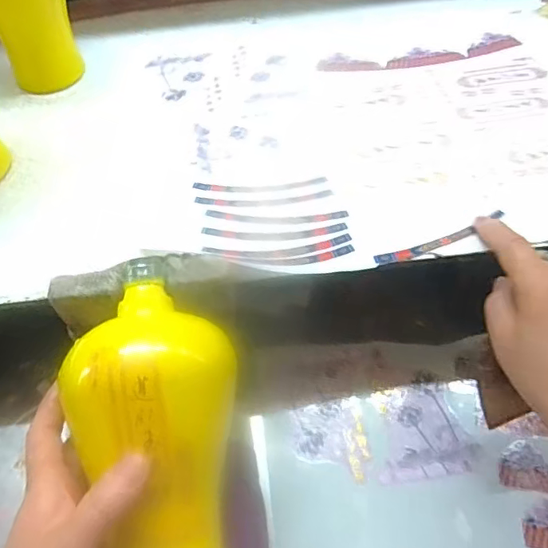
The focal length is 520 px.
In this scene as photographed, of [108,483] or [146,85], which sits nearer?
[108,483]

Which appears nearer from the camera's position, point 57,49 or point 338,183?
point 338,183

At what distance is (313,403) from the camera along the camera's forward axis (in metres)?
0.457

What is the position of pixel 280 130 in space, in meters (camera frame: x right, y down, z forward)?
(0.006, -0.131, 0.474)

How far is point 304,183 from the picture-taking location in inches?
16.89

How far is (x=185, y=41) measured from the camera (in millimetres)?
560

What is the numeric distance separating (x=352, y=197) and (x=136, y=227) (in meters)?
0.170

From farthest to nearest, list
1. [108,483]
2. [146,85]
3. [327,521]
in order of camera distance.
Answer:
1. [146,85]
2. [327,521]
3. [108,483]

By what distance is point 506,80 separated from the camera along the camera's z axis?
497 mm

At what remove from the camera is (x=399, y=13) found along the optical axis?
562mm

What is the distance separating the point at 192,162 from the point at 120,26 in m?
0.249

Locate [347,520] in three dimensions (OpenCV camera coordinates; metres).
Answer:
(0.055, 0.184, 0.407)

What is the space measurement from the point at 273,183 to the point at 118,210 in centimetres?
12.9

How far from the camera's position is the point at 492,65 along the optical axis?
20.10 inches

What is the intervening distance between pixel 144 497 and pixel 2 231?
0.254m

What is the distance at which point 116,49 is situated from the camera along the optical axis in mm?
557

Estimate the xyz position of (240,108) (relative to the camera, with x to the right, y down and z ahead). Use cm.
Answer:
(-3.2, -15.8, 49.1)

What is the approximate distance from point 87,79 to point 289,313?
0.321 m

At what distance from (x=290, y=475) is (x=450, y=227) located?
8.95 inches

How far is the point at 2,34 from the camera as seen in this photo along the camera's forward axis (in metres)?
0.464

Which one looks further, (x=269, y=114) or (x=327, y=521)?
(x=269, y=114)

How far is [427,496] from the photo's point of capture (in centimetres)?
41.6

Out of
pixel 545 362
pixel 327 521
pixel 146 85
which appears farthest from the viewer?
pixel 146 85
